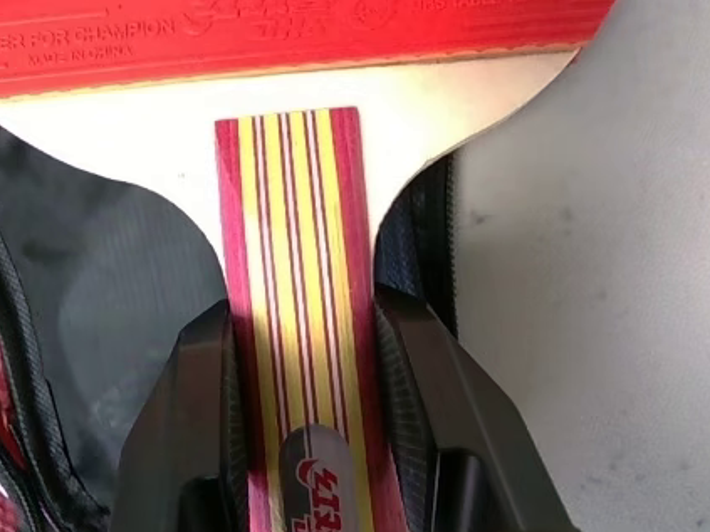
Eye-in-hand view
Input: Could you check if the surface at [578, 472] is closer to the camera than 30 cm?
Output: Yes.
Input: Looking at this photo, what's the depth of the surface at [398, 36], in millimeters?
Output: 120 mm.
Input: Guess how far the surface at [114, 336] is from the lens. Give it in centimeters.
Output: 17.0 cm.
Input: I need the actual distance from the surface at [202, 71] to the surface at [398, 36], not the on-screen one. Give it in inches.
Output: 1.4 in.
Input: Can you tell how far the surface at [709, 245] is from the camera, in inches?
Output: 5.9 in.
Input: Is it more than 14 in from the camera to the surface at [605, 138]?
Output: No.
